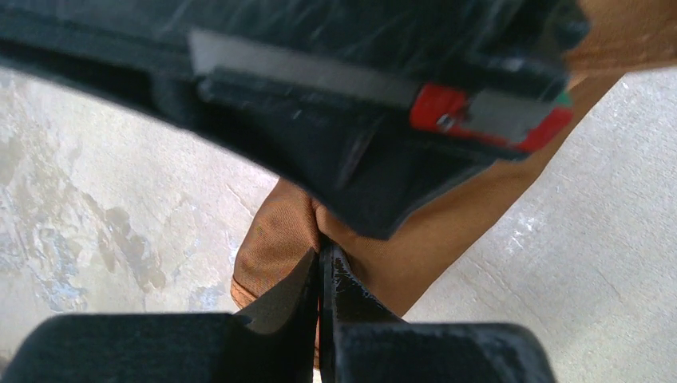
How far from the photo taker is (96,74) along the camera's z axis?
0.06 meters

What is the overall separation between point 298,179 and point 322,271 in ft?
0.11

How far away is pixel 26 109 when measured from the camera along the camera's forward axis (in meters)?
0.20

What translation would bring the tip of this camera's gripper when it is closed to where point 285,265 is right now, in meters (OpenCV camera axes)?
(-0.018, 0.006, 0.002)

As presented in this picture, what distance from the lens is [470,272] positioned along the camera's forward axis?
0.16 m

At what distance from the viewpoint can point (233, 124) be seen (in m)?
0.08

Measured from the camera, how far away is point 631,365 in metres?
0.15

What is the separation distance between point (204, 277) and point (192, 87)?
0.16 m

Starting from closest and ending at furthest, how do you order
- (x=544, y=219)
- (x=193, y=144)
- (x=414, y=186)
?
(x=414, y=186)
(x=544, y=219)
(x=193, y=144)

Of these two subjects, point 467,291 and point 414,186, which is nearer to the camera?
point 414,186

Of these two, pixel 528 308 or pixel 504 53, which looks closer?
pixel 504 53

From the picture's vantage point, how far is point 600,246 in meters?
0.14

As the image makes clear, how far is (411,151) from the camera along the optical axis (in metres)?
0.08

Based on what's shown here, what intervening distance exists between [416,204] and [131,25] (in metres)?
0.08

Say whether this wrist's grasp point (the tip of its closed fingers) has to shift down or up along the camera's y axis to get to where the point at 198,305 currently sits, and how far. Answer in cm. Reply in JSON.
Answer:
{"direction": "down", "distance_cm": 4.2}

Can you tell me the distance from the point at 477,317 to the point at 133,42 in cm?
16.9

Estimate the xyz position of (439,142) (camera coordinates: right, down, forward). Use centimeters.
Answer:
(1.3, -0.7, 4.8)

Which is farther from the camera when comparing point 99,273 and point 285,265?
point 99,273

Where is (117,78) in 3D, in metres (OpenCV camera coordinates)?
(-0.043, -0.022, 0.064)

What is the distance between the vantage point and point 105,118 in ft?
0.62

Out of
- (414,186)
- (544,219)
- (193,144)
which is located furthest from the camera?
(193,144)

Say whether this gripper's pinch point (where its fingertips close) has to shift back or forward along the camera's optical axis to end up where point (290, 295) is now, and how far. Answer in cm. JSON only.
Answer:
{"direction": "back", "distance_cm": 5.7}

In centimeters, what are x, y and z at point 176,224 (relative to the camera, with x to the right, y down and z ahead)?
(-9.6, 1.7, 19.6)

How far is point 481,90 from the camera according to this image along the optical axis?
0.123ft

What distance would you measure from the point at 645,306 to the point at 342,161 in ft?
0.49

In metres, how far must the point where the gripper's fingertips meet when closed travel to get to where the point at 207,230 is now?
0.08

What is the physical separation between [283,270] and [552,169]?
0.393 ft
